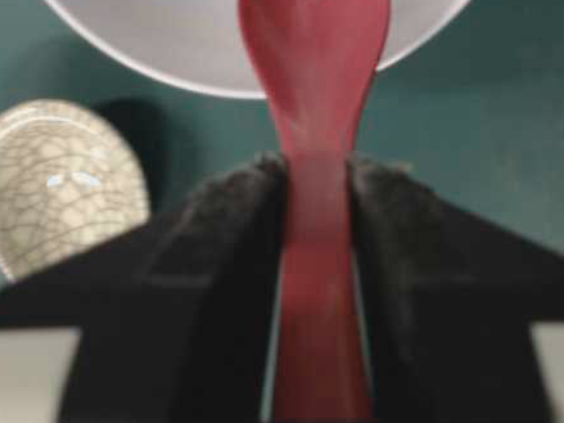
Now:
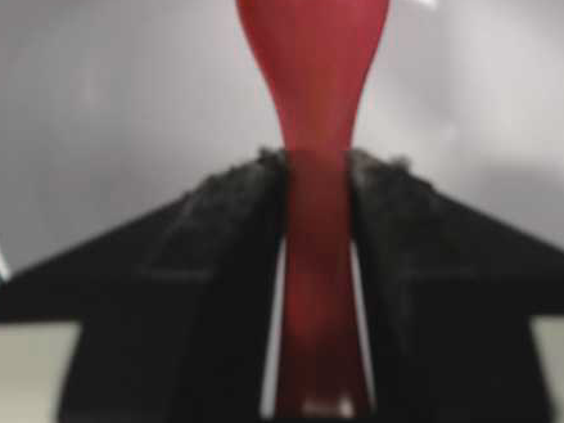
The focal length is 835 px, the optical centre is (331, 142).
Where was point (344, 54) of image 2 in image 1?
moved
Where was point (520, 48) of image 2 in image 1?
out of view
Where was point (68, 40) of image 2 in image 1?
out of view
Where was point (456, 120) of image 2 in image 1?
out of view
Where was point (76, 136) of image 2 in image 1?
out of view
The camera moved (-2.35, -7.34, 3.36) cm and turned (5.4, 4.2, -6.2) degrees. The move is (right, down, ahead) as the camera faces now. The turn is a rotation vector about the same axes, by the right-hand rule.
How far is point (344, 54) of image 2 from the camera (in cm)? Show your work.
Match in image 1: it moved, so can't triangulate
Depth ≈ 17.5 cm
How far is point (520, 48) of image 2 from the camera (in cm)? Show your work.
Match in image 1: out of view, so can't triangulate
Depth ≈ 22.3 cm
